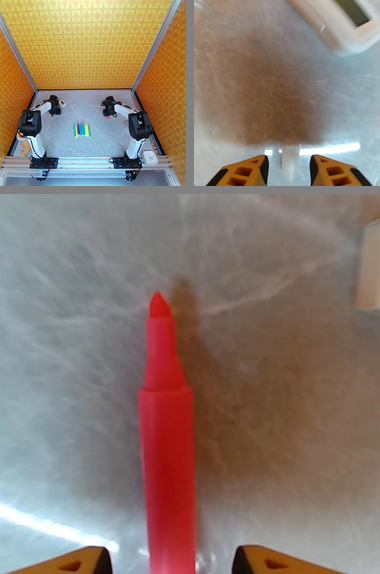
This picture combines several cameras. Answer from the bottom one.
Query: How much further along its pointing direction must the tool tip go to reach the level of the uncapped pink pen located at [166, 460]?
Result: 0.7 inches.
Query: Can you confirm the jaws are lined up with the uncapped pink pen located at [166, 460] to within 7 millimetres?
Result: No.
